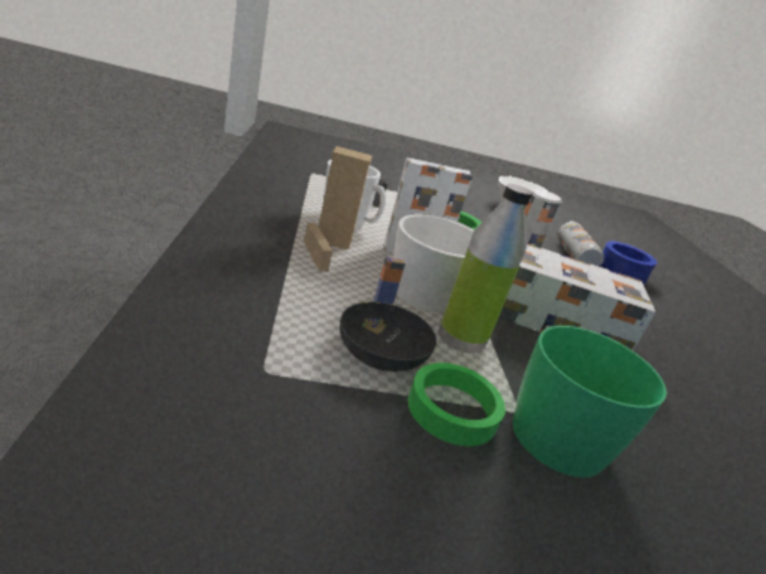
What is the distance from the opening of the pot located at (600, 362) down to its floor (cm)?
10 centimetres
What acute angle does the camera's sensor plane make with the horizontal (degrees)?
62 degrees
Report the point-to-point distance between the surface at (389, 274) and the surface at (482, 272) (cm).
11 centimetres
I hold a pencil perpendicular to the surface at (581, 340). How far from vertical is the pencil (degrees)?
88 degrees
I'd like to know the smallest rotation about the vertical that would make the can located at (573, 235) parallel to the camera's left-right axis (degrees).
88 degrees
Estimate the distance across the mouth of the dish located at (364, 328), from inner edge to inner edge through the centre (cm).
11 centimetres
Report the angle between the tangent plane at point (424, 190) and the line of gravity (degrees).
0 degrees
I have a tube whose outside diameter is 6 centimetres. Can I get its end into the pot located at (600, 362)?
Yes
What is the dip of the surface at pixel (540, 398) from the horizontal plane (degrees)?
85 degrees
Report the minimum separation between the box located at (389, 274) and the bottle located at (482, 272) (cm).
6 centimetres
